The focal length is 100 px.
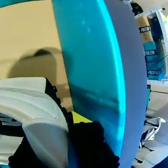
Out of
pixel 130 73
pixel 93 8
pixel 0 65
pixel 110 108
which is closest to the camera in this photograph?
pixel 93 8

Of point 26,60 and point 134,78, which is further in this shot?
point 134,78

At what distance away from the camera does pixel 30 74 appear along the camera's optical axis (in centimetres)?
17.1

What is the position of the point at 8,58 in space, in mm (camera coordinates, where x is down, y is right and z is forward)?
(-45, -138, 147)

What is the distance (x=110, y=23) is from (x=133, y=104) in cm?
32.0

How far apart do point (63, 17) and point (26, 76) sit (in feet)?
0.412

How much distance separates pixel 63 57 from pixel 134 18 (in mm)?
337

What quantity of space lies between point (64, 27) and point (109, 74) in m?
0.116

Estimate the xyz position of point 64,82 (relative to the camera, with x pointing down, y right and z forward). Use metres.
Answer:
(-0.002, -0.039, 0.203)

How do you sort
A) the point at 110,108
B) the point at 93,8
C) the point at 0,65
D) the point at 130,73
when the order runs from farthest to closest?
the point at 130,73 > the point at 0,65 > the point at 110,108 > the point at 93,8

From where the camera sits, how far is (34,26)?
16.0 cm

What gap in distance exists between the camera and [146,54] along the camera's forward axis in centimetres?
98.5

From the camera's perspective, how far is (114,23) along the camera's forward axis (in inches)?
10.21

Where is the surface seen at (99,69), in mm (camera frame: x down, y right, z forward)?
(-15, 16, 105)

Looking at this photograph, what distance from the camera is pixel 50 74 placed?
0.620 ft

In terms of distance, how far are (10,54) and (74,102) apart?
0.523 ft

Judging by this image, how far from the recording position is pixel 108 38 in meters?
0.080

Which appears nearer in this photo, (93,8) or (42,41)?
(93,8)

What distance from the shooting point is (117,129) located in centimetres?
10.1

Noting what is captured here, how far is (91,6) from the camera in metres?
0.079

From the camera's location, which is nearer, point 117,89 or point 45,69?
point 117,89

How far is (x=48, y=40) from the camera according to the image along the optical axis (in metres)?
0.178

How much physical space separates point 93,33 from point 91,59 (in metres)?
0.030
